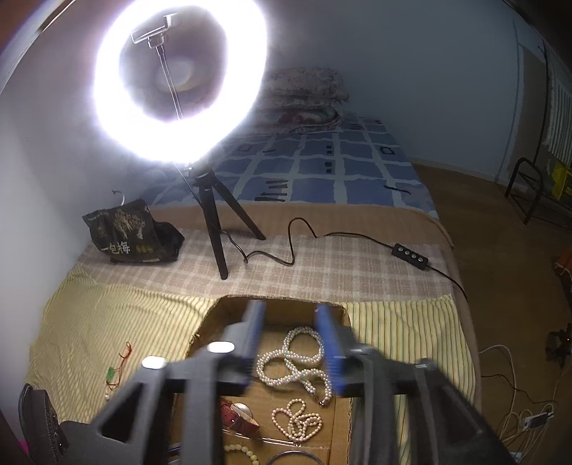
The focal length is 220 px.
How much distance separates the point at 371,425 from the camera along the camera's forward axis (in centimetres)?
3.9

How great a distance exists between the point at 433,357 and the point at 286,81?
1.024 metres

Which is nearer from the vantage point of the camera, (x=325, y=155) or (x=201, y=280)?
(x=201, y=280)

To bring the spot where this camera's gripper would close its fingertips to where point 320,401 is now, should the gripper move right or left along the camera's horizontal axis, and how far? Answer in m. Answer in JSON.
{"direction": "right", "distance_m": 0.038}

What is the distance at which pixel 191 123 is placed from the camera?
23.1cm

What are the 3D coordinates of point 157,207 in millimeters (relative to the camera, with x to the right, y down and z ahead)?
(-406, -128, 596)

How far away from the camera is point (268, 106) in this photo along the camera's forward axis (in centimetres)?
85.1

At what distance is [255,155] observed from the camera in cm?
78.5

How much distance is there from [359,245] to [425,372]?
0.346 metres

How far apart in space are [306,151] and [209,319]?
27.81 inches

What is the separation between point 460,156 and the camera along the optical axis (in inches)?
46.85

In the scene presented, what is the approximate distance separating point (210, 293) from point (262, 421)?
22.2 centimetres

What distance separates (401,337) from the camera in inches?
10.01

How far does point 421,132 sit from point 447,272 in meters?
1.384

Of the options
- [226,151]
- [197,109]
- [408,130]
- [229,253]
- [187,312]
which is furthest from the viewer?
[408,130]

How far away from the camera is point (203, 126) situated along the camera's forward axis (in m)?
0.232

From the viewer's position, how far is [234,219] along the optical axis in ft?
1.598

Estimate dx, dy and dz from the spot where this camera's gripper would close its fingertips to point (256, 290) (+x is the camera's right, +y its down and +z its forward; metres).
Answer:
(-0.052, 0.031, 0.219)

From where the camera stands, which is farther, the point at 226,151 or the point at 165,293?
the point at 226,151

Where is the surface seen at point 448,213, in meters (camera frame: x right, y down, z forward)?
(0.881, -0.192, 0.962)

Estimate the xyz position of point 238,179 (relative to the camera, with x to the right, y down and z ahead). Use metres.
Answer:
(-0.152, -0.217, 0.655)

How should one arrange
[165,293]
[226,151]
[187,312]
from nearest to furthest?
[187,312] → [165,293] → [226,151]

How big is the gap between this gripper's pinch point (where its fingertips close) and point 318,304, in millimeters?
127

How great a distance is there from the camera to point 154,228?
0.352 m

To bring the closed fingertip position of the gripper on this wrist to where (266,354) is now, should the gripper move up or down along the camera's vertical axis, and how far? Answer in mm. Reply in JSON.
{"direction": "down", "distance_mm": 98}

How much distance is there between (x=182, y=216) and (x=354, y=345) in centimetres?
54.8

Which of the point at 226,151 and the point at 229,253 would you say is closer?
the point at 229,253
